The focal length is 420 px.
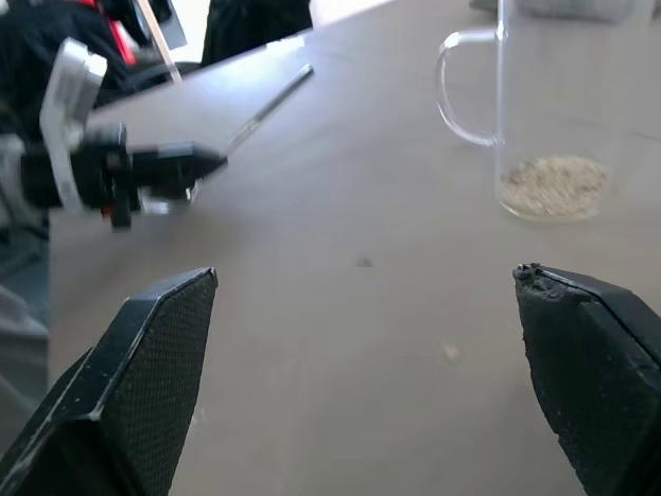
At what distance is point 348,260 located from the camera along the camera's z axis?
247 millimetres

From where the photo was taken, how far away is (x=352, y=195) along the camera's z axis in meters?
0.30

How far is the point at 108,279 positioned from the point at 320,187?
16.9 cm

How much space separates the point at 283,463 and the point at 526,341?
4.17 inches

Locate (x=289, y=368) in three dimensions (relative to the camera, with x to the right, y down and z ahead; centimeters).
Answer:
(-1.9, 5.6, 19.5)

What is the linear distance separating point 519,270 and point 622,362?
0.04m

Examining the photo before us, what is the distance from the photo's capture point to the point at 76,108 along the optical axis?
0.989ft

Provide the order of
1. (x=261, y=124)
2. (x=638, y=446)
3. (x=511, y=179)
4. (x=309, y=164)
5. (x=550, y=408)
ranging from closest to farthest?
(x=638, y=446), (x=550, y=408), (x=511, y=179), (x=309, y=164), (x=261, y=124)

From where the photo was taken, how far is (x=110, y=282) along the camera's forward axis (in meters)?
0.29

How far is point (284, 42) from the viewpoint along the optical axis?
2.426 ft

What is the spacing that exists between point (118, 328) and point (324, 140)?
1.114 feet

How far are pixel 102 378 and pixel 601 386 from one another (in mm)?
76

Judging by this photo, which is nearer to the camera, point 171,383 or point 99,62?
point 171,383

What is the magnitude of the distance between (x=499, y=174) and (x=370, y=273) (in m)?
0.11

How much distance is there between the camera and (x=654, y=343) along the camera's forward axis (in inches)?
2.46

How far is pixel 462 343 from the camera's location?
180 mm

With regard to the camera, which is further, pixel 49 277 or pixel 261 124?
pixel 261 124

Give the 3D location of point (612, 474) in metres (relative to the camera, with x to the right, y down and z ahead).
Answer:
(0.043, 0.035, 0.064)

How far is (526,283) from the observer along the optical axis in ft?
0.31

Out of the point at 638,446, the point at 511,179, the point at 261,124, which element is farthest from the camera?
the point at 261,124

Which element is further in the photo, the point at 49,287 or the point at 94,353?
the point at 49,287

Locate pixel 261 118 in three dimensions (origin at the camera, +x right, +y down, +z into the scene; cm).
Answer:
(-7.8, -14.7, 47.2)

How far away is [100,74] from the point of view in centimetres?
30.7
